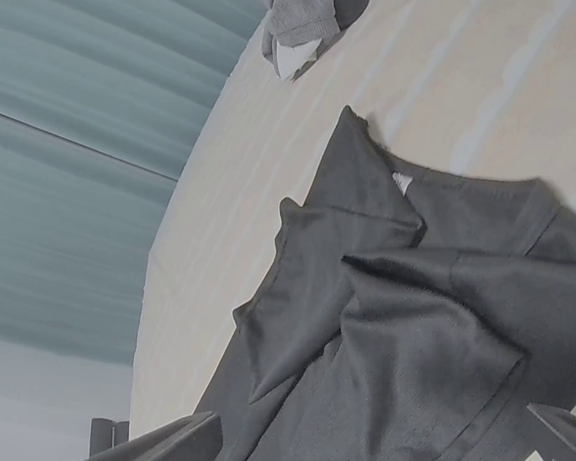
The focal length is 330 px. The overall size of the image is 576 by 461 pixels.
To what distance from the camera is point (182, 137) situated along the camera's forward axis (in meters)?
1.63

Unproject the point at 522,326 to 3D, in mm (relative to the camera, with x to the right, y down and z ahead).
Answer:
(84, 35, 97)

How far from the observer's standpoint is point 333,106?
1.043 ft

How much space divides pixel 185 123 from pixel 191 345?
1.36 m

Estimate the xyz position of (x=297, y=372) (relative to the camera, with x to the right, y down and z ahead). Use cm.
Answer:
(0.4, 9.8, 21.8)

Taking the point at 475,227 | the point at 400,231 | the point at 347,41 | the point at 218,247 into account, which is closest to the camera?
the point at 475,227

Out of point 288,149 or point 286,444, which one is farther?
point 288,149

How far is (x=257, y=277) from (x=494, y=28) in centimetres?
29.7

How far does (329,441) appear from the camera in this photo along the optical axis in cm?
16.5

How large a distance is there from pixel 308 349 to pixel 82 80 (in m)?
1.70

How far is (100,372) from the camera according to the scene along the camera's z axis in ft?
7.17

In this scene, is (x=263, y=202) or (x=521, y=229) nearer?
(x=521, y=229)

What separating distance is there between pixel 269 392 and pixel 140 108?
5.281 feet

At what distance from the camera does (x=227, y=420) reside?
0.29 meters

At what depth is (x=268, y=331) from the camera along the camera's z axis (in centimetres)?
27.0

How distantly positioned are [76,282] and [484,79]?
2326 millimetres

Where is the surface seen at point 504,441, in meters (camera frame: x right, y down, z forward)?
(0.075, 0.077, 0.087)

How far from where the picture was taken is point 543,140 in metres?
0.12

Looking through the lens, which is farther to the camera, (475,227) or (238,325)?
(238,325)

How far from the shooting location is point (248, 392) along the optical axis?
270 mm

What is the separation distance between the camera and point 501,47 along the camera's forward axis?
15.3 cm

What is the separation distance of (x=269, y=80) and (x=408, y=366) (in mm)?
578

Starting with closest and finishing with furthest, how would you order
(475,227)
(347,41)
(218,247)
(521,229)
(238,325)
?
(521,229) < (475,227) < (238,325) < (347,41) < (218,247)
